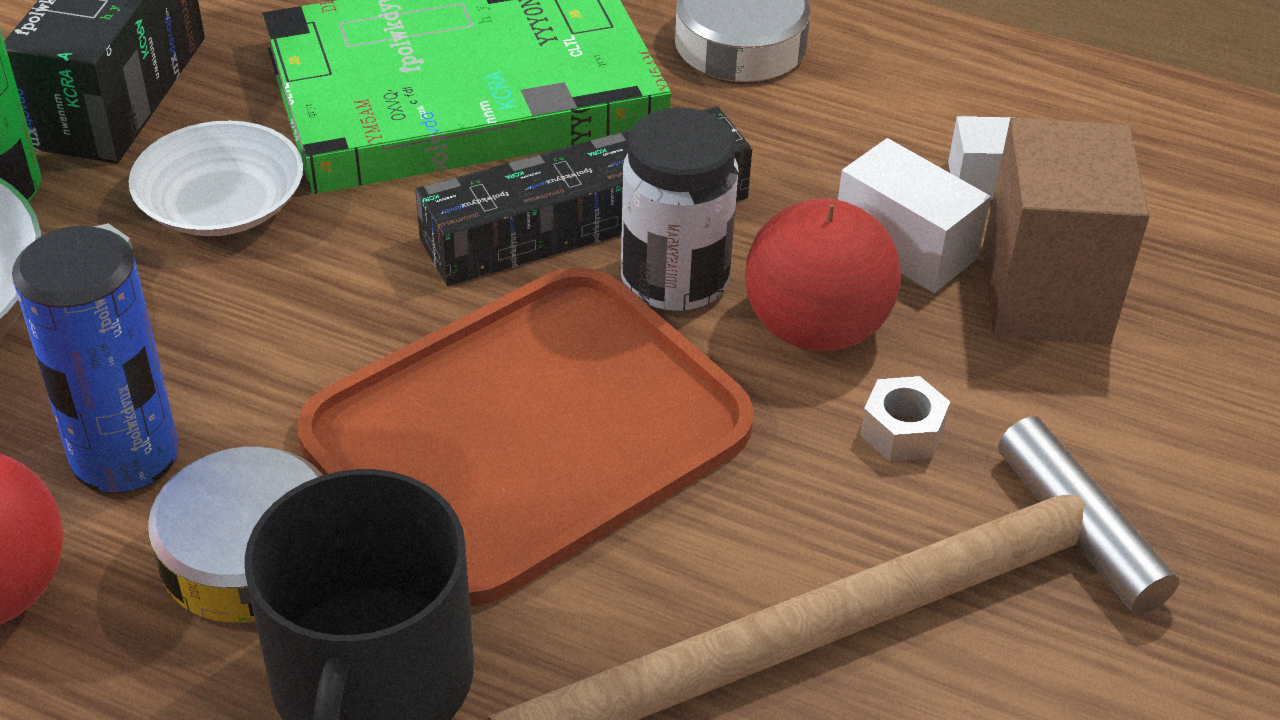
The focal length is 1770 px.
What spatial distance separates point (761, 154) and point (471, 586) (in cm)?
37.0

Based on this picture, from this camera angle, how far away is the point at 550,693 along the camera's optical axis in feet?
2.515

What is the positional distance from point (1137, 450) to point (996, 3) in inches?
67.26

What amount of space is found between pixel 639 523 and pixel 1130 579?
233 mm

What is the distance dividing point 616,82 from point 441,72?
106mm

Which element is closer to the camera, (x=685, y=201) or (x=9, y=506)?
(x=9, y=506)

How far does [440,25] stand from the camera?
43.58 inches

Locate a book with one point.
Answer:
[454,82]

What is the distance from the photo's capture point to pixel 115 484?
85.9 cm

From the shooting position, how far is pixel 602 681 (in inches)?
30.22

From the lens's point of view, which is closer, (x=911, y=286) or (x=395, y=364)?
(x=395, y=364)

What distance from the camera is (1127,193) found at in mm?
906

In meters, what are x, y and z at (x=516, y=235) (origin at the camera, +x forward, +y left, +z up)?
(0.976, 0.068, 0.069)

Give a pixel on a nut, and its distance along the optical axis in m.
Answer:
(906, 403), 0.912 m

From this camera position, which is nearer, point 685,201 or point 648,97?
point 685,201

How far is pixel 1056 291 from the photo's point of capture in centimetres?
93.4

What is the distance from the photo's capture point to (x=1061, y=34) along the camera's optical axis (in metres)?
2.453

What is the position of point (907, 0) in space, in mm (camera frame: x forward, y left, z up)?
(1188, -180, 242)

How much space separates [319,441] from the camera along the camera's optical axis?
2.927 ft
